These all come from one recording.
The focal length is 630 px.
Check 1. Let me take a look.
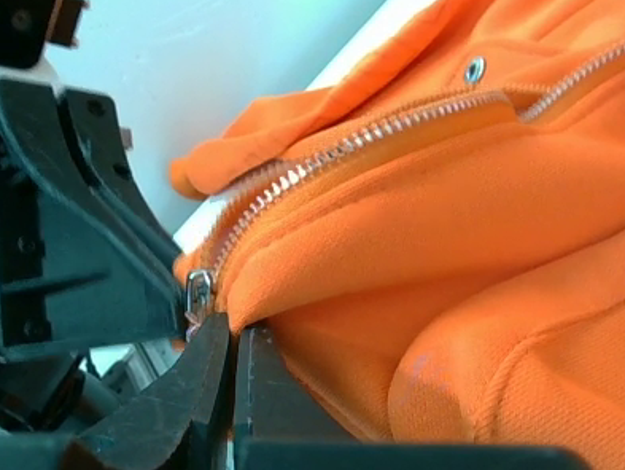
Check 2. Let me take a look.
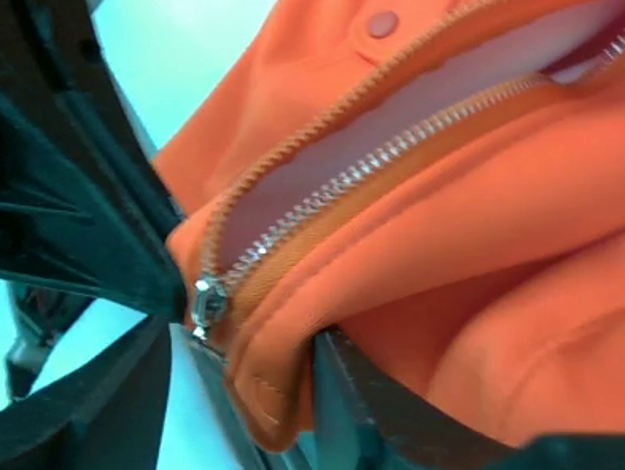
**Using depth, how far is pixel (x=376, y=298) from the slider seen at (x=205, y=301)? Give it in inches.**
1.6 inches

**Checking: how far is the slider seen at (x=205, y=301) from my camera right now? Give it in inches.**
5.8 inches

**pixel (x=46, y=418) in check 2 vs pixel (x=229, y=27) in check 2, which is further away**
pixel (x=229, y=27) in check 2

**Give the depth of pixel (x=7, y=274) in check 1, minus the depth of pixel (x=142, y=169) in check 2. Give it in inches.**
1.3 inches

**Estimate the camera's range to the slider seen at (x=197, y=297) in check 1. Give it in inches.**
6.2 inches

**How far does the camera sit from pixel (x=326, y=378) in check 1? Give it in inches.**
6.0 inches

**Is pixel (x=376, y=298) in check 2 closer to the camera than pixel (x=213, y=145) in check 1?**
yes

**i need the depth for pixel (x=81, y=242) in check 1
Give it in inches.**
8.1 inches

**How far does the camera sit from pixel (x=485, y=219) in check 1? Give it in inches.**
6.6 inches

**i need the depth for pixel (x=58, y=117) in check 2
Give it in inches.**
6.7 inches

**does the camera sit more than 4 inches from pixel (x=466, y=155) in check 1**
yes

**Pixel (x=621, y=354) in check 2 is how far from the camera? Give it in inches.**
6.3 inches

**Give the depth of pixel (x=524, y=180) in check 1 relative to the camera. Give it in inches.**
6.8 inches

